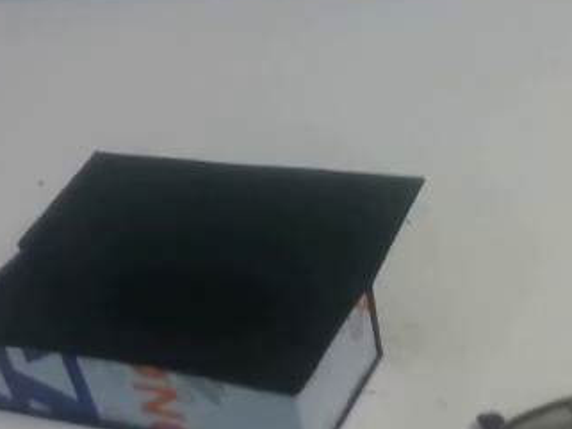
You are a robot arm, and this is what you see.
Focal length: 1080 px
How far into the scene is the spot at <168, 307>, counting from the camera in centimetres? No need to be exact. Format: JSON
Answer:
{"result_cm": 43}
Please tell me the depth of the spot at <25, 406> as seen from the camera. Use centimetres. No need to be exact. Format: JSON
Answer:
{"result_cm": 45}
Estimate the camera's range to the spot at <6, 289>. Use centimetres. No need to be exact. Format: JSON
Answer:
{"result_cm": 46}
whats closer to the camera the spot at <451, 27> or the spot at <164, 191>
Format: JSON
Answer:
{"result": "spot at <164, 191>"}
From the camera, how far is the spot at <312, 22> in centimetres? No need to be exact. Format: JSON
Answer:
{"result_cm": 74}
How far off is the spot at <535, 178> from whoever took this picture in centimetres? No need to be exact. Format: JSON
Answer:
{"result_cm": 53}
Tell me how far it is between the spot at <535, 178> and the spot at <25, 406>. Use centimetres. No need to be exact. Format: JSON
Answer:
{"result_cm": 26}
